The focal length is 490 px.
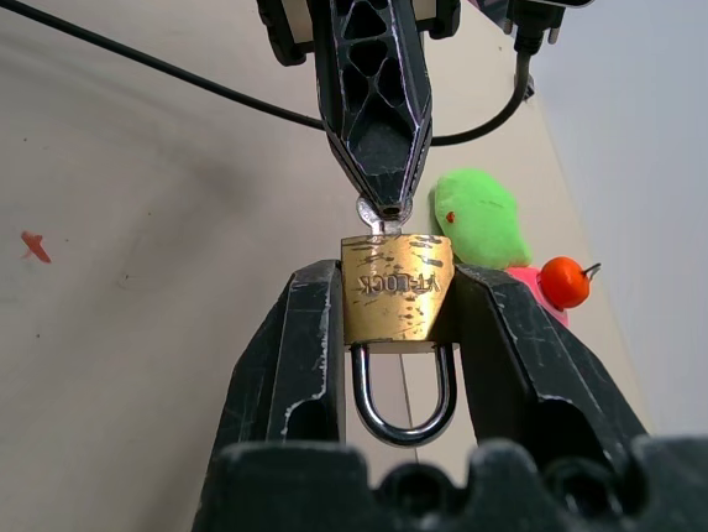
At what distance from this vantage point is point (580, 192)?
70.1cm

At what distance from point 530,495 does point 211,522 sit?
0.036 meters

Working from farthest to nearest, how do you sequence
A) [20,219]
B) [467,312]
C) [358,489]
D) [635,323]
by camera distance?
[635,323] → [20,219] → [467,312] → [358,489]

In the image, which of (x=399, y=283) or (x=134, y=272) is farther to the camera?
(x=134, y=272)

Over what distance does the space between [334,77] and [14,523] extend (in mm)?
187

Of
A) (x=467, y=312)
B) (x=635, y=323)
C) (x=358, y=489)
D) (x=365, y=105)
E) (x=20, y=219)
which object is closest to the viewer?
(x=358, y=489)

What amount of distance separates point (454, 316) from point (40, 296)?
0.615 ft

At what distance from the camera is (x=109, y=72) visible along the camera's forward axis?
0.889 ft

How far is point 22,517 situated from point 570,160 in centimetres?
74.8

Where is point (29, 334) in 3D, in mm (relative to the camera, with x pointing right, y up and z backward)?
(-131, -28, -199)

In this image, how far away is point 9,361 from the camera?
0.628 feet

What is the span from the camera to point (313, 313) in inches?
3.09

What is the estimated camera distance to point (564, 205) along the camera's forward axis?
67.1cm

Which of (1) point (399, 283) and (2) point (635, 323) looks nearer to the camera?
(1) point (399, 283)

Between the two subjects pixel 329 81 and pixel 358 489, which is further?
pixel 329 81

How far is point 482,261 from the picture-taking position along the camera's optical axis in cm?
40.5

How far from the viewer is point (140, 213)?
0.831 ft

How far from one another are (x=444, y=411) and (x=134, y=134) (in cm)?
24.0

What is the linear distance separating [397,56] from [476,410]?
8.8cm

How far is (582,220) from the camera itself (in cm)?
68.9

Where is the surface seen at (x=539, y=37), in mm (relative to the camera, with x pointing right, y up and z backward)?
(68, 83, -174)

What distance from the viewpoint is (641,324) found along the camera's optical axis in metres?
0.602

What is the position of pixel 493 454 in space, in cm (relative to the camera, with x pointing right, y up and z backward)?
(1.7, -2.3, -6.1)
